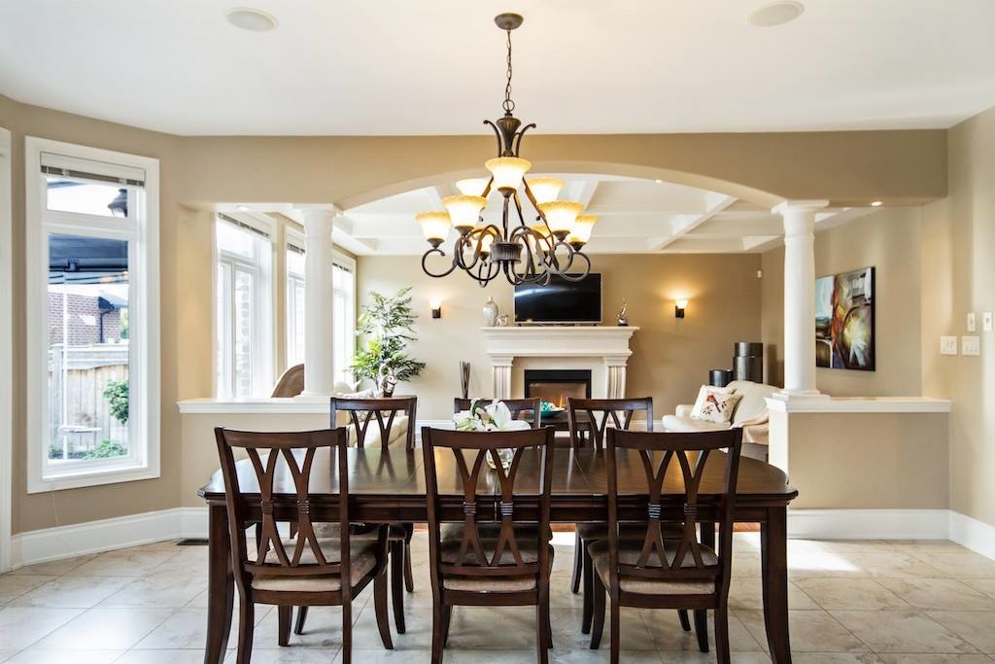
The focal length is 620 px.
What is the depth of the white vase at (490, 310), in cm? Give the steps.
Edges: (490, 297), (490, 326)
Actual span: about 39.0 cm
Apparent span = 326 - 297 = 29 px
Distance from the camera = focal length * actual span / apparent span = 620 * 39.0 / 29 = 833.8 cm
